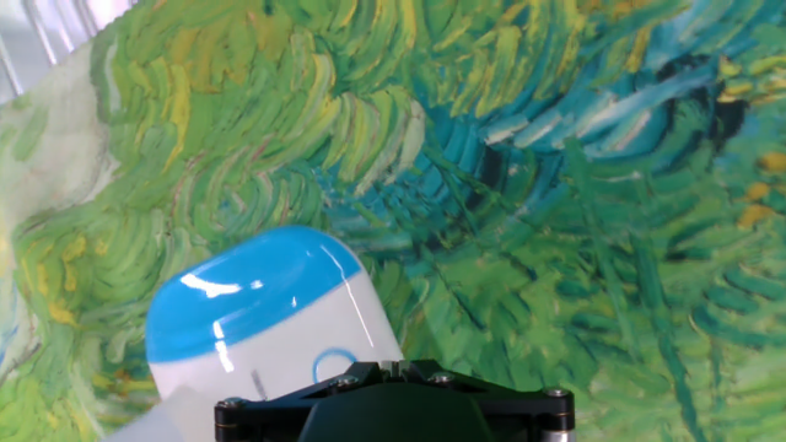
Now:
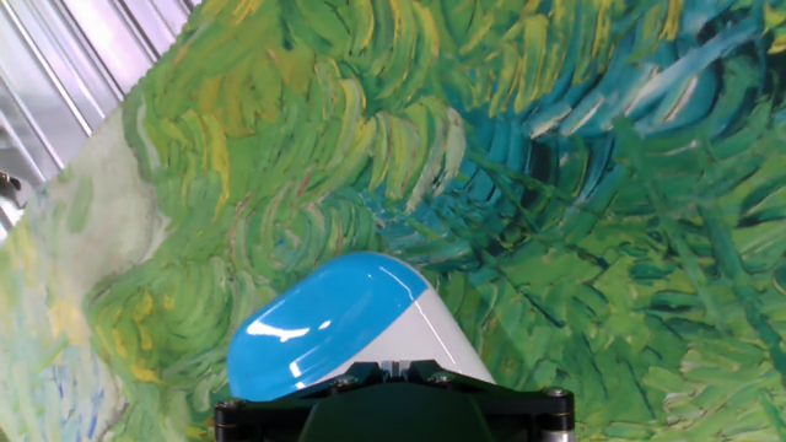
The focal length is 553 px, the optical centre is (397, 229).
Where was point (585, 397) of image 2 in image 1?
hidden
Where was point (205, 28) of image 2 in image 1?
out of view
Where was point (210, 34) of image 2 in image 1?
out of view
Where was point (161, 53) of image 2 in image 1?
out of view
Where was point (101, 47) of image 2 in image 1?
out of view
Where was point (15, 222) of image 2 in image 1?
out of view
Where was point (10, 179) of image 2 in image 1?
out of view
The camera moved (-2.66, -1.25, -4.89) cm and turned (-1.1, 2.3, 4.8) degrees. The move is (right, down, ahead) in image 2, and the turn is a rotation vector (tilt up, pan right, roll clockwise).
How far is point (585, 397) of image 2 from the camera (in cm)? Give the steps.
Same point in image 1: hidden, so can't triangulate
Depth by eye ≈ 33.4 cm
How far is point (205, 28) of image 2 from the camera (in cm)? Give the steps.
Same point in image 1: out of view, so can't triangulate
Depth by eye ≈ 36.9 cm
